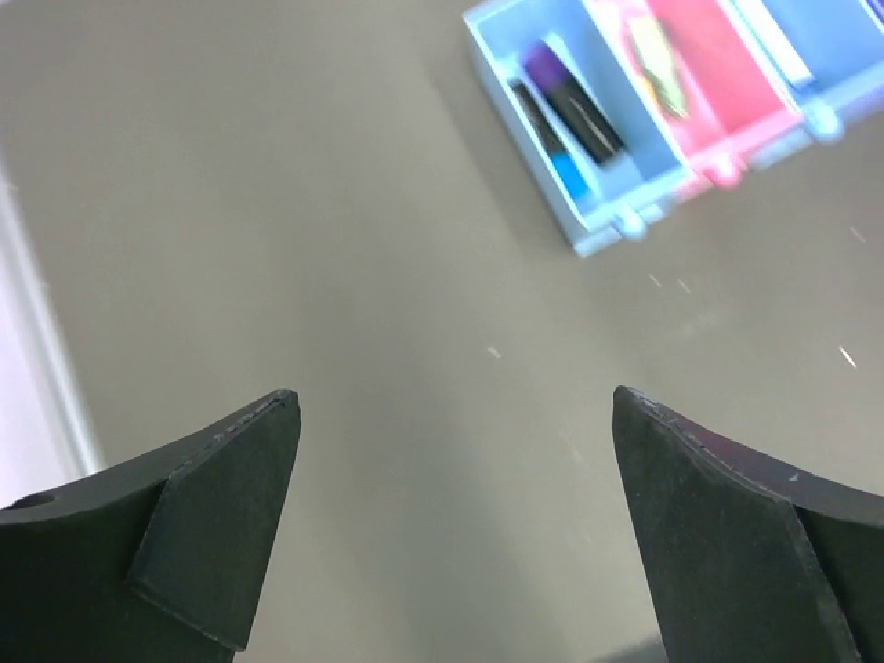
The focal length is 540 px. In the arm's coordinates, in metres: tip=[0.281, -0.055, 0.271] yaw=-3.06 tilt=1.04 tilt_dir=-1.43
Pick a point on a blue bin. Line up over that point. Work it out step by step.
Blue bin: at (602, 221)
Where the gripper would land: (491, 416)
Gap right in the image ≈ 0.076 m
Gap up in the image ≈ 0.124 m
Image right, in the arm's axes = (cos(yaw), sin(yaw)) = (cos(-3.06), sin(-3.06)) = (-0.997, -0.082)
Image up, in the arm's axes = (-sin(yaw), cos(yaw)) = (0.082, -0.997)
Move = gap right × image right + gap up × image up = 0.076 × (-0.997, -0.082) + 0.124 × (0.082, -0.997) = (-0.066, -0.130) m
New position = tip + move = (0.281, -0.055) + (-0.066, -0.130) = (0.215, -0.185) m
Length of the move = √((-0.066)² + (-0.130)²) = 0.146 m
Lined up before moving (within 0.02 m)? 0.146 ≥ 0.02, so no
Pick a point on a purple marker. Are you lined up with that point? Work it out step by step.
Purple marker: at (567, 97)
Where the gripper would land: (491, 416)
Gap right in the image ≈ 0.062 m
Gap up in the image ≈ 0.237 m
Image right, in the arm's axes = (cos(yaw), sin(yaw)) = (cos(-3.06), sin(-3.06)) = (-0.997, -0.082)
Image up, in the arm's axes = (-sin(yaw), cos(yaw)) = (0.082, -0.997)
Move = gap right × image right + gap up × image up = 0.062 × (-0.997, -0.082) + 0.237 × (0.082, -0.997) = (-0.042, -0.241) m
New position = tip + move = (0.281, -0.055) + (-0.042, -0.241) = (0.239, -0.296) m
Length of the move = √((-0.042)² + (-0.241)²) = 0.245 m
Lined up (within 0.02 m)? 0.245 ≥ 0.02, so no
